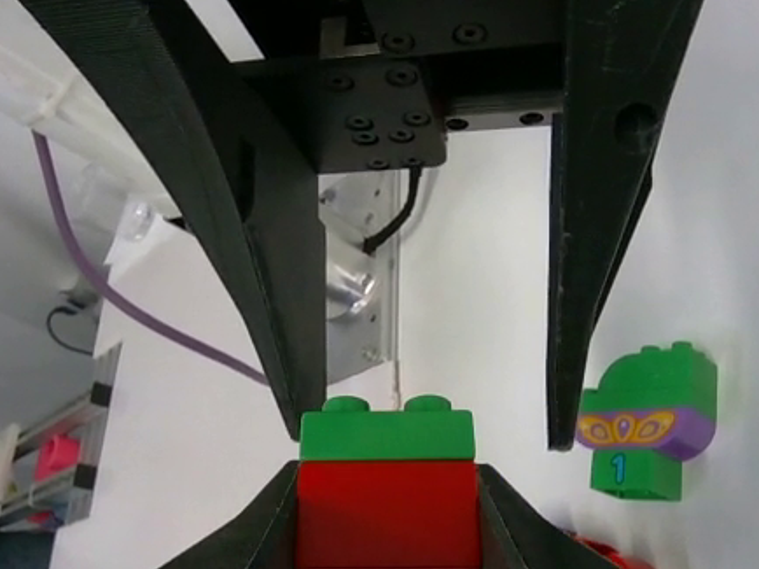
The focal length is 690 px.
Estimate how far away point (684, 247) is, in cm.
37.2
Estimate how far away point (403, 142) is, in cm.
17.8
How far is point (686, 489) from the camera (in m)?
0.332
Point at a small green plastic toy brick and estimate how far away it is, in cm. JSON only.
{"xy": [429, 429], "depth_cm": 12.4}
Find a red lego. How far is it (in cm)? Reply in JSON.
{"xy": [390, 534], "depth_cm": 11.6}
